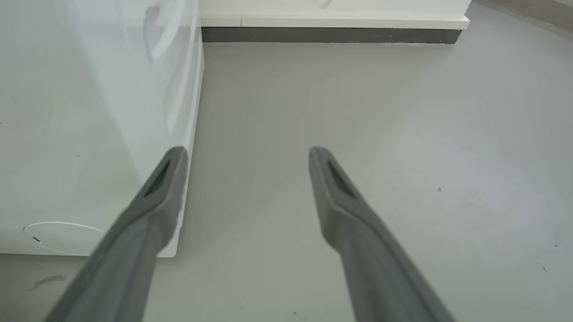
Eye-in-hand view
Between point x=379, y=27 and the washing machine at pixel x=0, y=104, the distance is 32.4 in.
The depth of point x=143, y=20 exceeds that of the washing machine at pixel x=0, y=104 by 3.0 in.
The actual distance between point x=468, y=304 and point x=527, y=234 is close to 7.0 in.
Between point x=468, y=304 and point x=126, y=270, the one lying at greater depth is point x=468, y=304.
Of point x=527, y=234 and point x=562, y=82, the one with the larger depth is point x=562, y=82.
